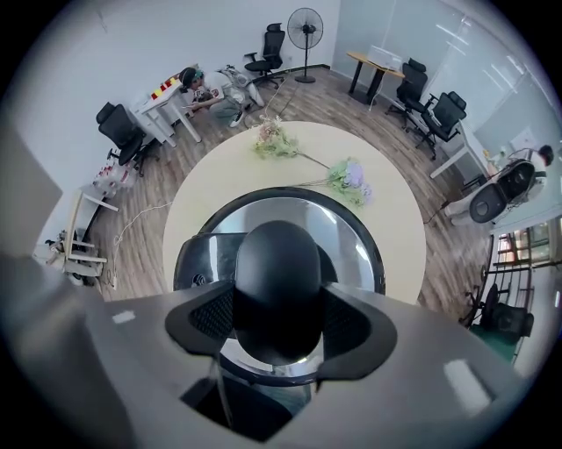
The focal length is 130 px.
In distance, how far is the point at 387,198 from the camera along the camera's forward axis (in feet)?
1.333

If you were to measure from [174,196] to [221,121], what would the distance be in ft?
3.799

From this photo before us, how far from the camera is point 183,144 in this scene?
5.274 feet

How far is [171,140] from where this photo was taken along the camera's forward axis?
151.2cm

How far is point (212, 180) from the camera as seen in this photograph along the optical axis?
47.1 centimetres

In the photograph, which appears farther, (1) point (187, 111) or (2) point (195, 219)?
(1) point (187, 111)

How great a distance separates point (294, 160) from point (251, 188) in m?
0.189

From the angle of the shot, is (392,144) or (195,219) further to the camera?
(392,144)

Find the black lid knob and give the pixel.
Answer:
[277,271]

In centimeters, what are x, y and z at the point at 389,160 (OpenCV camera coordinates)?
(138.9, -75.8, 131.8)

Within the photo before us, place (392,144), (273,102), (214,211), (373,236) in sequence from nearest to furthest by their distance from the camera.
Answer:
(373,236)
(214,211)
(392,144)
(273,102)

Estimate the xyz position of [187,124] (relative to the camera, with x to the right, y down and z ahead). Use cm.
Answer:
(-118.1, -122.0, 126.3)

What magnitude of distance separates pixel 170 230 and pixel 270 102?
234.6 cm

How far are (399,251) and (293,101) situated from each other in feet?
7.946

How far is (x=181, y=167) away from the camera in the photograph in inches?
57.95

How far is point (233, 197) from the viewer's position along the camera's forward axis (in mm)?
444

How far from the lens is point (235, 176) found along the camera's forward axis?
467 millimetres

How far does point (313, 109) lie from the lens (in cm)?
161.7
